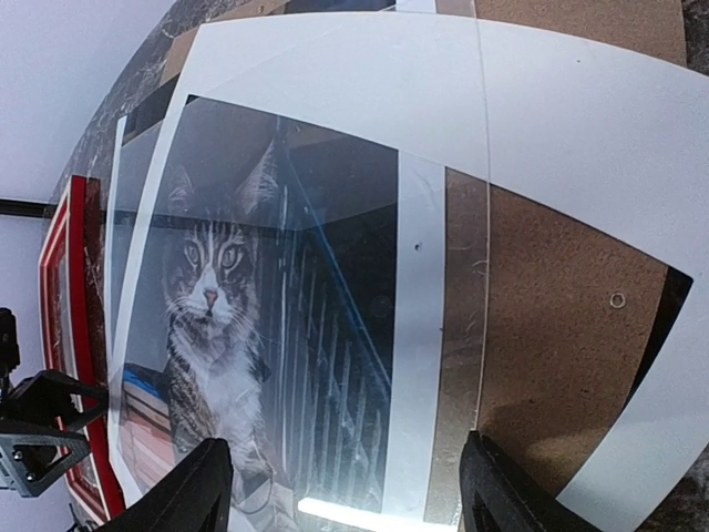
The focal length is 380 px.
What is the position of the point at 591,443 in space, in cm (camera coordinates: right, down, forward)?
(6.3, 4.5, 7.5)

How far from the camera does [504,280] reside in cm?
9.4

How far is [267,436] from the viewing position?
149 mm

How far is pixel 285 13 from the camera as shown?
15.7cm

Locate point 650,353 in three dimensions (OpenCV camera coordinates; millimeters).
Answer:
(73, 21, 68)

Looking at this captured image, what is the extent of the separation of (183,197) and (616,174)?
0.667 feet

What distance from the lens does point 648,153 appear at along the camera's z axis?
70 mm

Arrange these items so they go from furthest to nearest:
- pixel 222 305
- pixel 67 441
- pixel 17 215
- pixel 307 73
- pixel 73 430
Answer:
pixel 17 215 → pixel 73 430 → pixel 67 441 → pixel 222 305 → pixel 307 73

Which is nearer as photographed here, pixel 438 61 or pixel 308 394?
pixel 438 61

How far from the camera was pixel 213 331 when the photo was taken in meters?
0.176

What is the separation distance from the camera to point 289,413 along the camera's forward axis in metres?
0.141

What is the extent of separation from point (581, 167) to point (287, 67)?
128 millimetres

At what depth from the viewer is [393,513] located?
10.9 centimetres

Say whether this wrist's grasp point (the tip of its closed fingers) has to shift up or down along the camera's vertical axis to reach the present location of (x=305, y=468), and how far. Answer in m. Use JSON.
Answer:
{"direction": "down", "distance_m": 0.028}

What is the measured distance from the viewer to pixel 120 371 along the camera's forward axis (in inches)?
10.38

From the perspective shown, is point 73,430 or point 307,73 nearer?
point 307,73

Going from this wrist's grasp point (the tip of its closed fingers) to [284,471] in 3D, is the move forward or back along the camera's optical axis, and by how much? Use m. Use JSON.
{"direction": "forward", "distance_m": 0.049}

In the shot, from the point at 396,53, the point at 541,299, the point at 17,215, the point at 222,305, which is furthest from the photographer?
the point at 17,215

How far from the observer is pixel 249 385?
157 mm

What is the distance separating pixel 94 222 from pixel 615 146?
0.425 meters

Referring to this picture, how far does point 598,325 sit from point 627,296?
1.0 centimetres

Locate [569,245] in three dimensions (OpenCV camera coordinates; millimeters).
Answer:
(56, -5, 83)

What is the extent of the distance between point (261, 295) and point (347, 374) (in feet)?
0.168

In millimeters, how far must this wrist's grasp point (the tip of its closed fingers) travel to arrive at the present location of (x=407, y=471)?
28

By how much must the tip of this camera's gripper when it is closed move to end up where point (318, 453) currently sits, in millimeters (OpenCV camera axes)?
(-10, 19, 38)

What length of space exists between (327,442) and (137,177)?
237 mm
